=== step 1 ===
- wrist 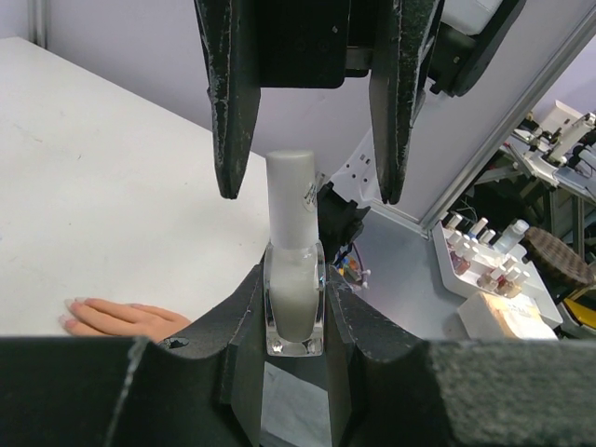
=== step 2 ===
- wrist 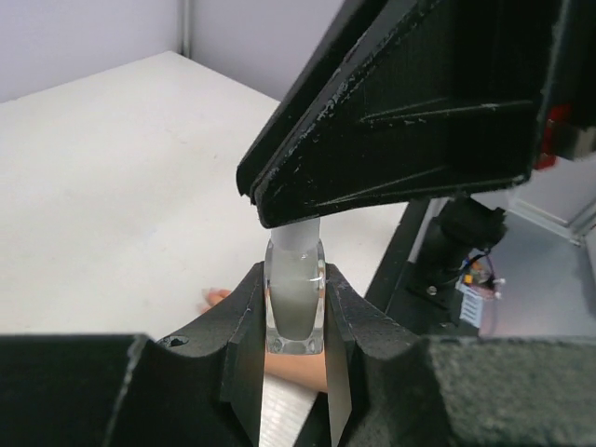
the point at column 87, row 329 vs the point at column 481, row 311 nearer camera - the point at column 87, row 329
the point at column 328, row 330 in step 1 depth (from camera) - 11 centimetres
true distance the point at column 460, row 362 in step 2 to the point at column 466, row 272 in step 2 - 62 centimetres
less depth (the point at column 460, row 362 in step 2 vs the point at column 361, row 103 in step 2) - the point at column 460, row 362 in step 2
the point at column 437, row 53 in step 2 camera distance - 10 centimetres
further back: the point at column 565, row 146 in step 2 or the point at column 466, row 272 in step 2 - the point at column 466, row 272 in step 2
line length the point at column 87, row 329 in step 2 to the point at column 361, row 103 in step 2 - 42 centimetres
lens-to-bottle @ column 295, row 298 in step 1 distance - 12 centimetres
